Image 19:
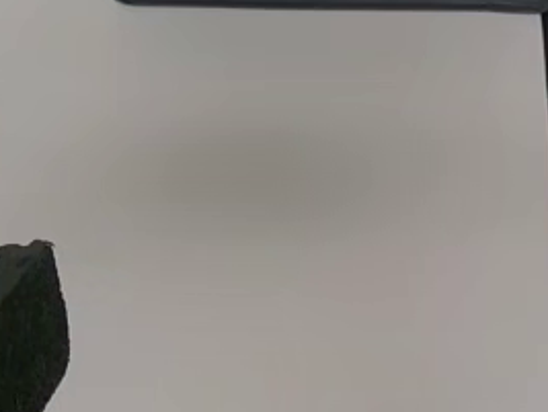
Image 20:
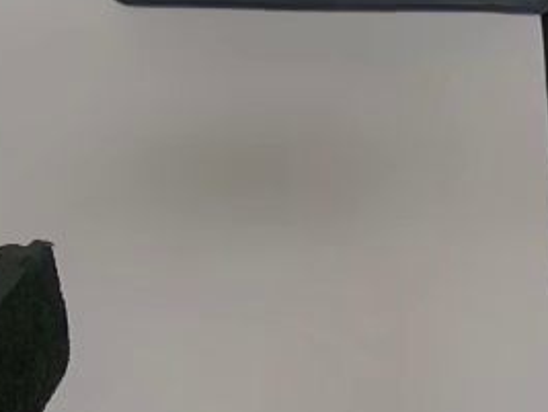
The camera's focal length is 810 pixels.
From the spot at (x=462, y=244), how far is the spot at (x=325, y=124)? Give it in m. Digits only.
0.116

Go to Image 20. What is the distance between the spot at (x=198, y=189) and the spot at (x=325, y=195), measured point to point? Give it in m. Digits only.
0.077

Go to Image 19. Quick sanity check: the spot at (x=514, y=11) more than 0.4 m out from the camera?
yes

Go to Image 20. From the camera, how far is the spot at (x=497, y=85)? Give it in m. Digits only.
0.505

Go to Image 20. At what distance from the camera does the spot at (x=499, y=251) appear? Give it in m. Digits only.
0.456

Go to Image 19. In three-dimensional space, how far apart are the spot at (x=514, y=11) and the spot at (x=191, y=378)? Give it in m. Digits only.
0.313

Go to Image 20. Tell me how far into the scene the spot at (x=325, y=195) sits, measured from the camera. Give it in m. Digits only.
0.485

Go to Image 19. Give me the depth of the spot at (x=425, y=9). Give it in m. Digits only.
0.532

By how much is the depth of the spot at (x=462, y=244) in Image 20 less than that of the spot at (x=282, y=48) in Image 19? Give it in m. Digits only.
0.074

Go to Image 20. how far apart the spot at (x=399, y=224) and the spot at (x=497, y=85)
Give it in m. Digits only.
0.118

